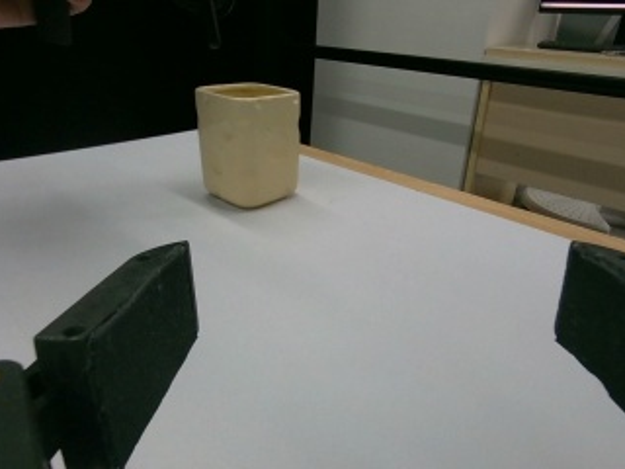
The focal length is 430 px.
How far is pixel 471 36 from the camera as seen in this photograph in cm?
134.2

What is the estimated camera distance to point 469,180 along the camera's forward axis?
1556mm

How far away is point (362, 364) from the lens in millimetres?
242

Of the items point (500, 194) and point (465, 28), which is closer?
point (465, 28)

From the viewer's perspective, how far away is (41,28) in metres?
0.347

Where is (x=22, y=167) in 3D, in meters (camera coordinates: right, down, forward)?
(-0.344, -0.080, 0.523)

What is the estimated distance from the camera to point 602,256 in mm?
85

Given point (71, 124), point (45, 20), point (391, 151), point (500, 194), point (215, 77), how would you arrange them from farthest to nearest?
1. point (500, 194)
2. point (391, 151)
3. point (215, 77)
4. point (71, 124)
5. point (45, 20)

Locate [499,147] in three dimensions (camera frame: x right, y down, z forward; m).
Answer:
(0.656, -0.305, 1.446)

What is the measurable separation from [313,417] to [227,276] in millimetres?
142

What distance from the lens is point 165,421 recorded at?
0.206 meters

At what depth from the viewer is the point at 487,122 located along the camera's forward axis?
1447 mm

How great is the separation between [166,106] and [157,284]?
4.206ft

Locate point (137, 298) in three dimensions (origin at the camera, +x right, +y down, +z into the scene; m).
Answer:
(-0.029, 0.010, 0.071)

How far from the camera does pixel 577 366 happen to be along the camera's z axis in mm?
242

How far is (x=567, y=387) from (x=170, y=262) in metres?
0.237

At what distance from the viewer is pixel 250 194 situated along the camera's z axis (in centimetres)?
41.9

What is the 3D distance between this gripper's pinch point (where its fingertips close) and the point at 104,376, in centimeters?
6.8

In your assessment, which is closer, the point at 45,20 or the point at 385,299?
the point at 385,299

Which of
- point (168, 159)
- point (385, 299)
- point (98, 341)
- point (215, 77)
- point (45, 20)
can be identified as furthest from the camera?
point (215, 77)

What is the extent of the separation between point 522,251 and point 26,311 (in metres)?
0.384

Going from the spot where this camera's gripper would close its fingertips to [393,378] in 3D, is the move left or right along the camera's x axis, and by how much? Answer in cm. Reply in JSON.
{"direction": "right", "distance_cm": 3.0}

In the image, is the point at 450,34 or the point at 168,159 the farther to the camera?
the point at 450,34

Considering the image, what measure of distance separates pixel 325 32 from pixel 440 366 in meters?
1.695

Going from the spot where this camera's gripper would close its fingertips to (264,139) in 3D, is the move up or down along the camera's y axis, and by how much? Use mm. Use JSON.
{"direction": "up", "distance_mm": 97}

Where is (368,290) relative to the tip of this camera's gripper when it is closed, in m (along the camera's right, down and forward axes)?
(0.026, 0.033, 0.199)

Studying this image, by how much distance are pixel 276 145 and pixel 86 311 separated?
1.185 feet
